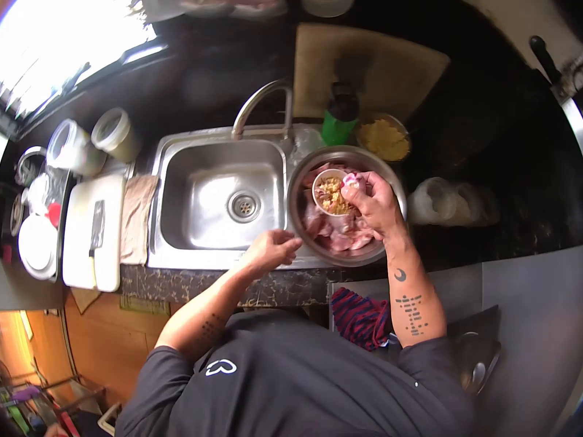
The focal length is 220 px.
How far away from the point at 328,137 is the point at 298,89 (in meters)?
0.16

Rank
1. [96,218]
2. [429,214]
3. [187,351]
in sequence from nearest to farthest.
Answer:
[187,351], [429,214], [96,218]

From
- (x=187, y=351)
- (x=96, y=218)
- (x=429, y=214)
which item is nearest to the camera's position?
(x=187, y=351)

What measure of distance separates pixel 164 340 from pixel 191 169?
0.61 m

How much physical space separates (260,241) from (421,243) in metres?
0.46

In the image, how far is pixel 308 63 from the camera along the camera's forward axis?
44.4 centimetres

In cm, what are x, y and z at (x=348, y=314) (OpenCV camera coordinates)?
(13.6, 22.5, 48.1)

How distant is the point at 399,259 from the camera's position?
0.32m

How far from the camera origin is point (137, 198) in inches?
23.66

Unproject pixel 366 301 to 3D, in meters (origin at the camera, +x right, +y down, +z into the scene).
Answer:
(0.178, 0.197, 0.486)

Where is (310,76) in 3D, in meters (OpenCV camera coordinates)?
(0.050, -0.359, 0.484)

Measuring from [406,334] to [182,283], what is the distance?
55.4 cm

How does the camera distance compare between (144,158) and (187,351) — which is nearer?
(187,351)

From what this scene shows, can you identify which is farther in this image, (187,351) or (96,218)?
(96,218)

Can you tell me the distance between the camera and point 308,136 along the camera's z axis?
54.5 cm

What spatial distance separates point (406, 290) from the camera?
31.8 centimetres

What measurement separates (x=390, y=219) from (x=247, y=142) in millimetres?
500

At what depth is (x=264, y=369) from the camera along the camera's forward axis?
22.7cm

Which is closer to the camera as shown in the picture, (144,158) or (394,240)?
(394,240)

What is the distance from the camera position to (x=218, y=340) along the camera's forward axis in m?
0.33

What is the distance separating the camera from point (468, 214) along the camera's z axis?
1.651 ft

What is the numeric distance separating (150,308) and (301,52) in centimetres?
168.8

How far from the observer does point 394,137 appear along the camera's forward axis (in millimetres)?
595
